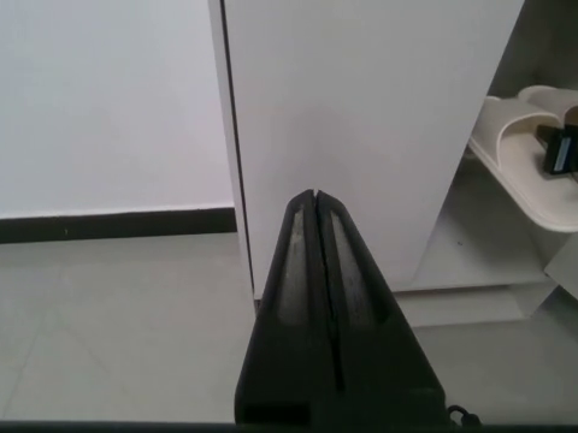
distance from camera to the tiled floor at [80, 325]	72.3 centimetres
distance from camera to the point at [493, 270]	65.4 centimetres
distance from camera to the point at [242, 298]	75.9 centimetres
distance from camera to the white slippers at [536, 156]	43.7 centimetres
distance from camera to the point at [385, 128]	39.9 centimetres
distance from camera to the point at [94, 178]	74.8 centimetres
